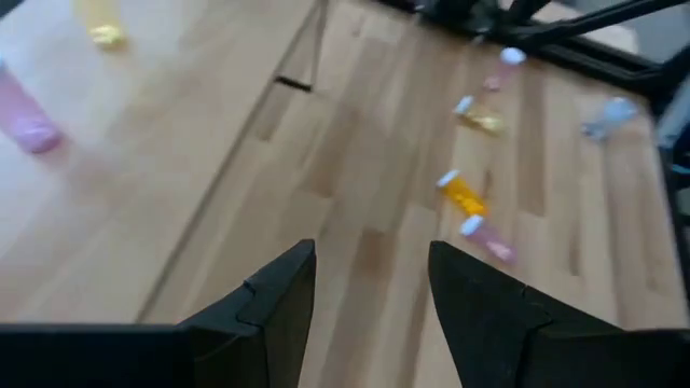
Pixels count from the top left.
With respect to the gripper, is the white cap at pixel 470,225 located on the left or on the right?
right
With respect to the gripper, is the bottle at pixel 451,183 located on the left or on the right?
right
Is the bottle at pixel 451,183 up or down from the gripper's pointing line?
Move the gripper down.
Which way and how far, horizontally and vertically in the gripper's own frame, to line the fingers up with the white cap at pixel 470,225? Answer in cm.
Shift 13.1 cm right and 11.3 cm down.
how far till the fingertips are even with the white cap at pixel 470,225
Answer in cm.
Around 27.1 cm forward.
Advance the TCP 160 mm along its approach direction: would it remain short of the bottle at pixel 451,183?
yes
